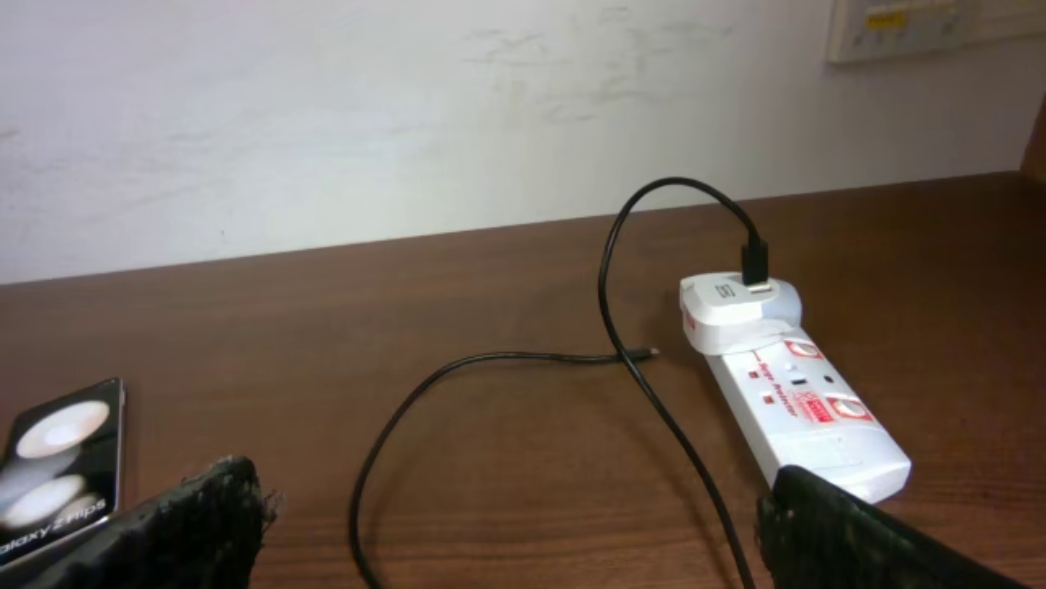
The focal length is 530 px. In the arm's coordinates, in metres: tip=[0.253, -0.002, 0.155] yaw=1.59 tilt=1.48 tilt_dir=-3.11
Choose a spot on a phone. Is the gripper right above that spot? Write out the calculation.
Phone: pixel (62, 457)
Spot straight below the gripper: below the picture
Offset right in the picture: about -0.333 m
Offset up in the picture: about 0.185 m
Picture right, in the arm's axes = (cos(yaw), sin(yaw)) = (cos(1.59), sin(1.59)) = (-0.019, 1.000)
Picture up, in the arm's axes = (-sin(yaw), cos(yaw)) = (-1.000, -0.019)
Move = offset right * picture right + offset up * picture up = -0.333 * (-0.019, 1.000) + 0.185 * (-1.000, -0.019) = (-0.179, -0.337) m
Target = tip + move = (0.253, -0.002) + (-0.179, -0.337) = (0.074, -0.339) m
Distance to move = sqrt((-0.179)^2 + (-0.337)^2) = 0.382 m
Lined up (within 0.02 m)? 0.382 >= 0.02, so no
